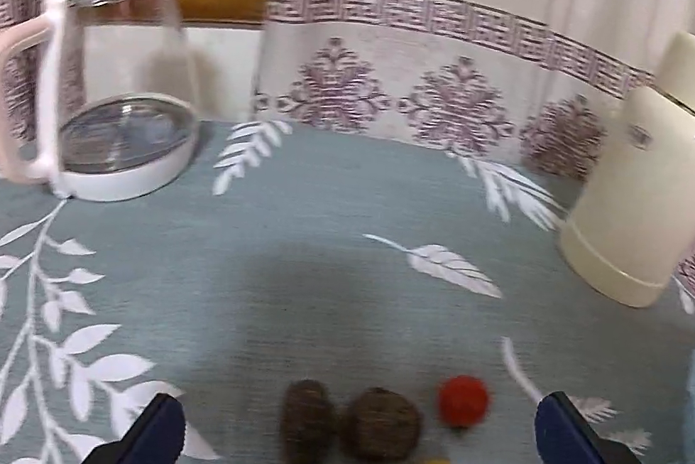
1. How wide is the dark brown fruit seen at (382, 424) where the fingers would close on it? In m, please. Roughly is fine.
0.04 metres
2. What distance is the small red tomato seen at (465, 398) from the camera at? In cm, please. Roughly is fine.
22 centimetres
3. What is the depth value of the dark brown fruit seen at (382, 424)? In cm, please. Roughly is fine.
20 centimetres
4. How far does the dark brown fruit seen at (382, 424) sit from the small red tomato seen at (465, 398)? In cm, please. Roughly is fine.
5 centimetres
